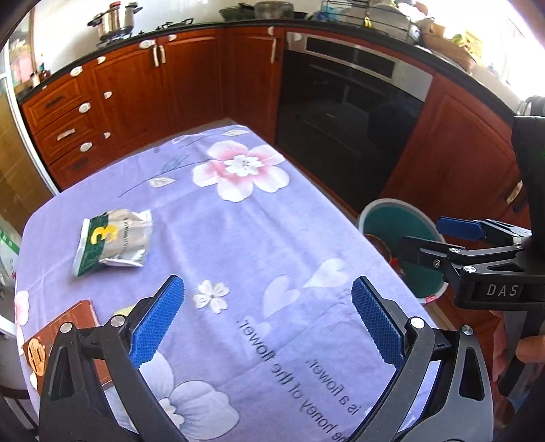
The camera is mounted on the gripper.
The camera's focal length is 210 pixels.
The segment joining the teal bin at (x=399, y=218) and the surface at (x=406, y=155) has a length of 24 centimetres.
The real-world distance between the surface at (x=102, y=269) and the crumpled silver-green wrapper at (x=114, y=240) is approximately 4 centimetres.
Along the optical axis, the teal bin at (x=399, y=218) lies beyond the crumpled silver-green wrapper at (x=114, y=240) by 18 centimetres.
